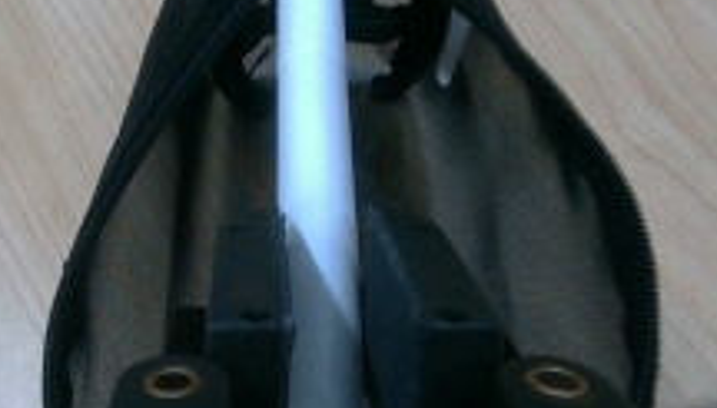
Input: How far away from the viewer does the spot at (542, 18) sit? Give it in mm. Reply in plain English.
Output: Looks like 242 mm.
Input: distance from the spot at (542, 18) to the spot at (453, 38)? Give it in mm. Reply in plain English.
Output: Best guess: 66 mm.
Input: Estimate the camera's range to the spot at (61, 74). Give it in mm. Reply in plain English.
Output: That's 218 mm.
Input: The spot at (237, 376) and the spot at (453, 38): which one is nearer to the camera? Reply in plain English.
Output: The spot at (237, 376), I think.
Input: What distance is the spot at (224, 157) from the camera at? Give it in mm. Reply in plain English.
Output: The spot at (224, 157) sits about 207 mm away.
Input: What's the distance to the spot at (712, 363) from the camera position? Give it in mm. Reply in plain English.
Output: 193 mm from the camera.
